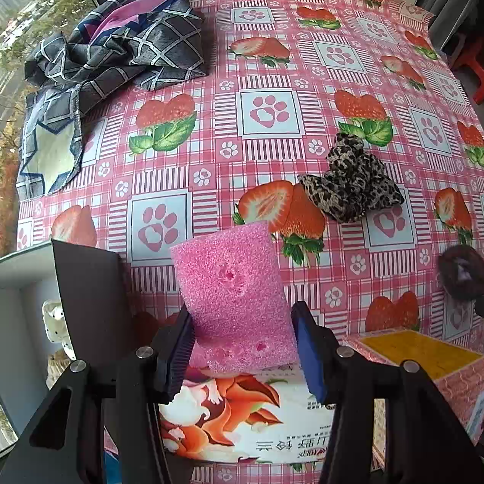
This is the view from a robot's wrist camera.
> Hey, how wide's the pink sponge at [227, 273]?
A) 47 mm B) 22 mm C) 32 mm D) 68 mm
A
